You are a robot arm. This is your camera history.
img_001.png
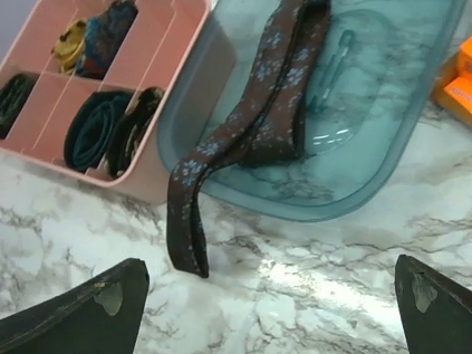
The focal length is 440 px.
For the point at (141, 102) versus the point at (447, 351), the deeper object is the point at (141, 102).
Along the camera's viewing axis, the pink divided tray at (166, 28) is 54.8 centimeters out.
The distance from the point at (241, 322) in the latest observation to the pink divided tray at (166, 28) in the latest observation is 35.3 centimeters.
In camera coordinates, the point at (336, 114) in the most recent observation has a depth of 45.7 centimeters.
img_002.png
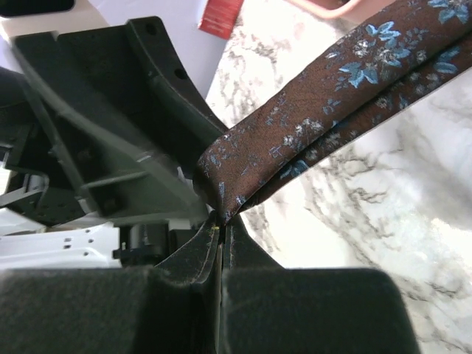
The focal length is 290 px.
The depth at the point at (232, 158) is 11.7 centimeters.
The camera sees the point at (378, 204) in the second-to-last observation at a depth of 39.7 centimeters.
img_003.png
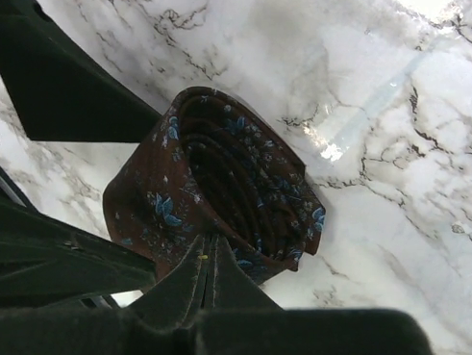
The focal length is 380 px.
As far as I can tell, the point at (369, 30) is 16.0 centimeters from the camera.
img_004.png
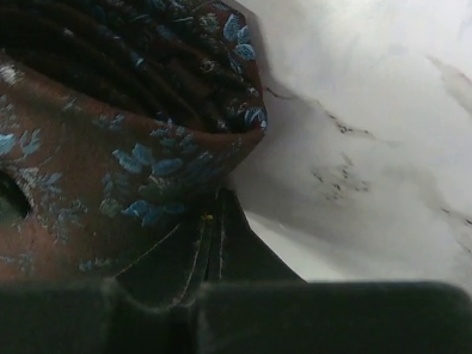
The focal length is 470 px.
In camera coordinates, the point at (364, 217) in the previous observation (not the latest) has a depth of 17.8 centimeters.
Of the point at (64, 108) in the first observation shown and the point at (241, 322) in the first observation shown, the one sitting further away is the point at (64, 108) in the first observation shown.
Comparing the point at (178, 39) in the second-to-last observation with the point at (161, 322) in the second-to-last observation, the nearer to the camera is the point at (161, 322) in the second-to-last observation.
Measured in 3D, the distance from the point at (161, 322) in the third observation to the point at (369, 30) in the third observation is 14.4 centimeters.
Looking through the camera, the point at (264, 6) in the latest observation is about 11.0 centimeters away.
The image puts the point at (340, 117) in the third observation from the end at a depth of 10.4 centimeters.
